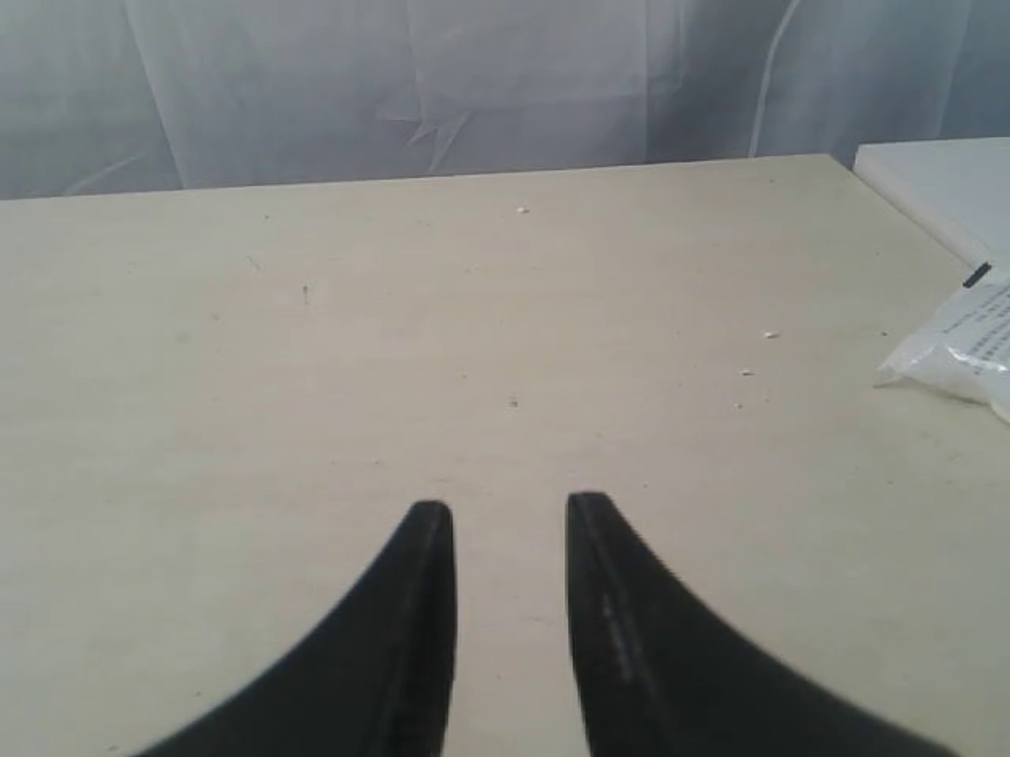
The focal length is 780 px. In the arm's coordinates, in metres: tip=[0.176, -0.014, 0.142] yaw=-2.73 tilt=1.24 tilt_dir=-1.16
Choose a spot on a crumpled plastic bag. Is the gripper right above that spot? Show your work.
Crumpled plastic bag: at (955, 349)
Where the gripper would land: below the image
Error right in the image ≈ 0.237 m
Error up in the image ≈ 0.240 m
Image right, in the arm's axes = (cos(yaw), sin(yaw)) = (cos(-2.73), sin(-2.73)) = (-0.916, -0.400)
Image up, in the arm's axes = (-sin(yaw), cos(yaw)) = (0.400, -0.916)
Move = error right × image right + error up × image up = 0.237 × (-0.916, -0.400) + 0.240 × (0.400, -0.916) = (-0.121, -0.315) m
New position = tip + move = (0.176, -0.014) + (-0.121, -0.315) = (0.055, -0.329) m
Length of the move = √((-0.121)² + (-0.315)²) = 0.337 m
Lined up (within 0.02 m)? 0.337 ≥ 0.02, so no
